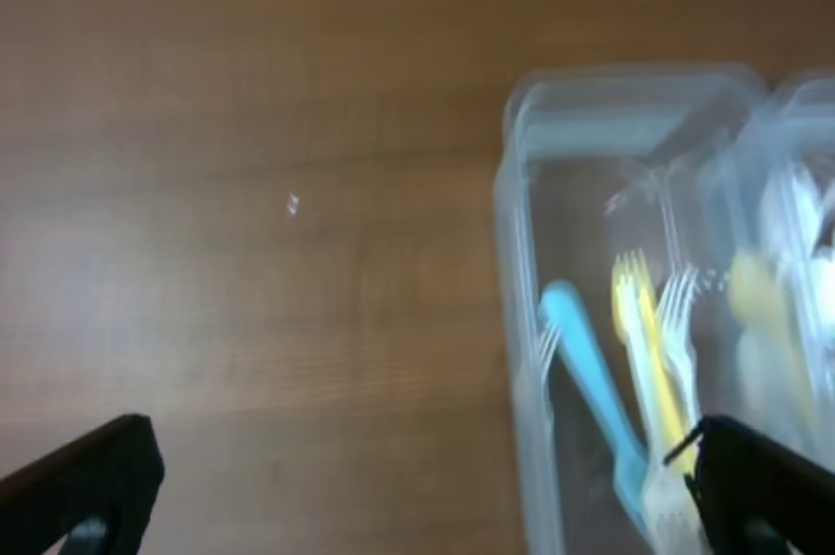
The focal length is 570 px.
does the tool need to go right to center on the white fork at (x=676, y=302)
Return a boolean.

true

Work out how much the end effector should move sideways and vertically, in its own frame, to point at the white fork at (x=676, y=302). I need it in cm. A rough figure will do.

It's 16 cm right and 12 cm down.

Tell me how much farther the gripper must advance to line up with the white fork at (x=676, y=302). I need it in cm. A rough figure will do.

24 cm ahead.

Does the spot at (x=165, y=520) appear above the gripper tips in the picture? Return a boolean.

False.

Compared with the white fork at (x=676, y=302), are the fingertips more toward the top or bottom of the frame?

The fingertips are closer to the bottom edge than the white fork at (x=676, y=302).

